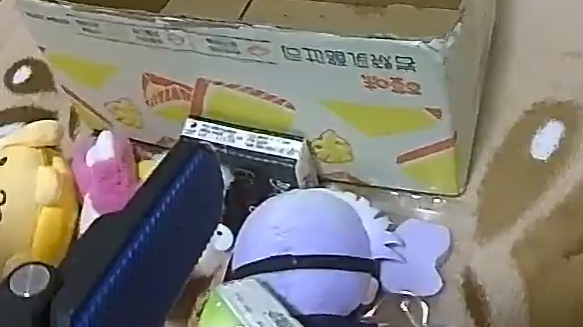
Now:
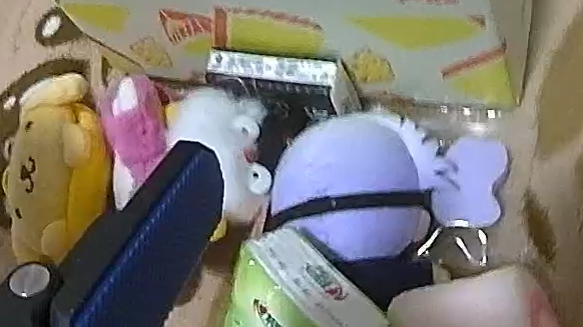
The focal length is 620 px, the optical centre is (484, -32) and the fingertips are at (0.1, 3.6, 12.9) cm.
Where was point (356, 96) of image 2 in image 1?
[315, 174]
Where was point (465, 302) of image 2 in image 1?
out of view
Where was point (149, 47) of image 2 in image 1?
[124, 107]
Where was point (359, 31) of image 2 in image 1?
[327, 114]
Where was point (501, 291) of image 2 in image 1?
out of view
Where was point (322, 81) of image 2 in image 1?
[288, 155]
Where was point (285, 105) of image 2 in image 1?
[252, 174]
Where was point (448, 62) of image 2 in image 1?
[404, 149]
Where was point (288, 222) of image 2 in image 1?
[251, 275]
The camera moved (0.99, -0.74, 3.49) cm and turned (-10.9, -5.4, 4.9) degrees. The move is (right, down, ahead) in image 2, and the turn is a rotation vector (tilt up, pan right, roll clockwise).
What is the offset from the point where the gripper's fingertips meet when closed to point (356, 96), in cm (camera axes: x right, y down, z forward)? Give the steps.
In image 1: (315, 174)
Lens distortion: too large to triangulate
Estimated depth ≈ 27.8 cm
Right of the camera ≈ -5.9 cm
Down from the camera ≈ 5.9 cm
Offset = (right, down, depth) − fingertips = (-5.9, 5.9, 27.8) − (0.1, 3.6, 12.9) = (-6.0, 2.3, 14.9) cm
Between the fingers? no
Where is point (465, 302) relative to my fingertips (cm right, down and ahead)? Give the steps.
In image 1: out of view, so can't triangulate
Estimated depth ≈ 18.4 cm
Right of the camera ≈ -0.6 cm
Down from the camera ≈ 11.1 cm
Offset = (right, down, depth) − fingertips = (-0.6, 11.1, 18.4) − (0.1, 3.6, 12.9) = (-0.7, 7.5, 5.5) cm
Between the fingers? no
